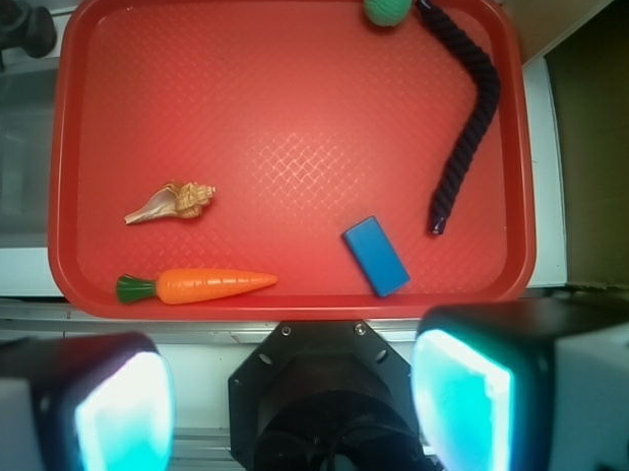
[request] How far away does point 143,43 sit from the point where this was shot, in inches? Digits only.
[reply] 11.2
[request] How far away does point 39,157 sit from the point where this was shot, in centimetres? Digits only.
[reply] 27.2
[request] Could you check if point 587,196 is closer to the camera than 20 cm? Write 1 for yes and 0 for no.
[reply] 0
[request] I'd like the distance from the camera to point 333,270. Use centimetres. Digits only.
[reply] 28.6
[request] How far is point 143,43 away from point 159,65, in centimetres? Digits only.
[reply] 2.8
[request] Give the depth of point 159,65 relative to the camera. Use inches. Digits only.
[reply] 11.2
